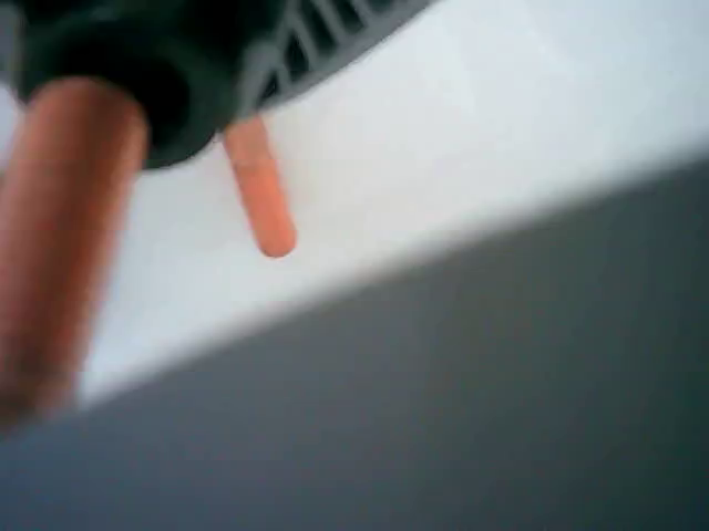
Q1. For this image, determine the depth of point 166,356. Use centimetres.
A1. 23.3cm.

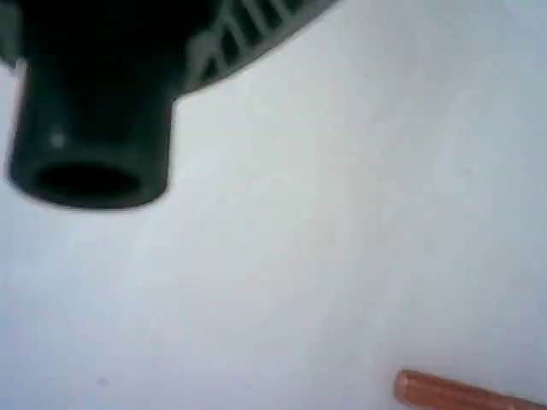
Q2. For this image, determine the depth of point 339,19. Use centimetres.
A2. 22.2cm.

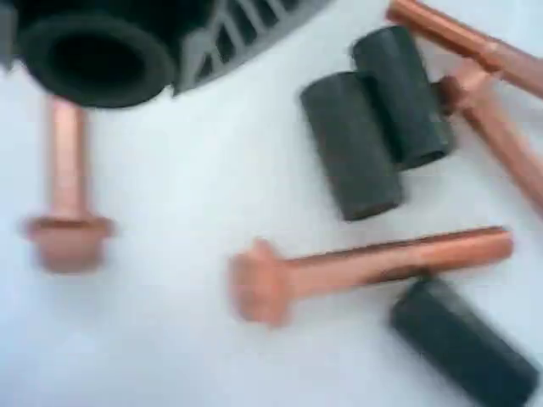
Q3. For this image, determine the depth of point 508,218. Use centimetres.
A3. 21.8cm.

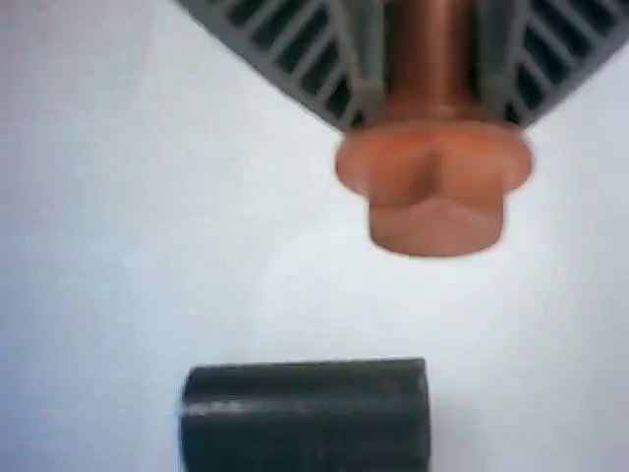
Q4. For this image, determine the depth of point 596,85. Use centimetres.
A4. 16.6cm.

